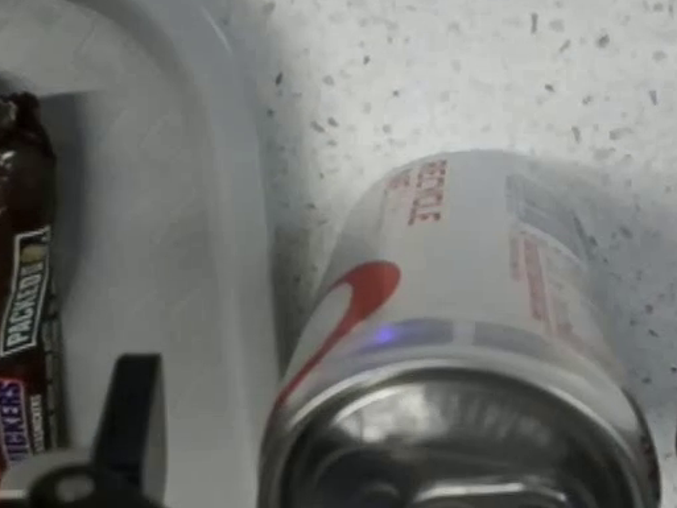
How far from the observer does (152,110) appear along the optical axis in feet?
0.730

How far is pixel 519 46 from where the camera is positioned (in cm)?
21.2

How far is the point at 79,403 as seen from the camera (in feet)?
0.830

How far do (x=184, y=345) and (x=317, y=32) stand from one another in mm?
85

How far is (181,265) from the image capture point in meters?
0.236

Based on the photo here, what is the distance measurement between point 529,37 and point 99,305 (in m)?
0.122

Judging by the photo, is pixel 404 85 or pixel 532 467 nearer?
pixel 532 467

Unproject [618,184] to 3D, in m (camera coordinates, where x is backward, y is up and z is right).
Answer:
(-0.220, 0.015, 0.061)

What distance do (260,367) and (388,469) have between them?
3.76 inches

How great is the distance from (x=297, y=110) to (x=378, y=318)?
0.090 meters

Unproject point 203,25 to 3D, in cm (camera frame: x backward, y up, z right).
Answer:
(-20.1, 4.8, -2.8)

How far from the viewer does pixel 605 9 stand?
208mm

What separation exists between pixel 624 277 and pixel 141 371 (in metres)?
0.126

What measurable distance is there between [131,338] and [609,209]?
120mm

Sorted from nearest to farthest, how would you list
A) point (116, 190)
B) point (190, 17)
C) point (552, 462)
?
point (552, 462), point (190, 17), point (116, 190)

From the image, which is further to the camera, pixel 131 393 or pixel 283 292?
pixel 283 292

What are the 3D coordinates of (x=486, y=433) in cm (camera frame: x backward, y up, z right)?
(-13.2, -2.4, 2.0)

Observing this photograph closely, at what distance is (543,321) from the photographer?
0.143 m

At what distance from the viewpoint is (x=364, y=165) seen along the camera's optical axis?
0.225m

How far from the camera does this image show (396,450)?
13.3 centimetres

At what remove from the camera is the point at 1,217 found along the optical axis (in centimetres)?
21.3

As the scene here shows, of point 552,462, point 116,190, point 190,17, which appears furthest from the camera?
point 116,190

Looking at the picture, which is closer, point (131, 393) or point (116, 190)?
point (131, 393)
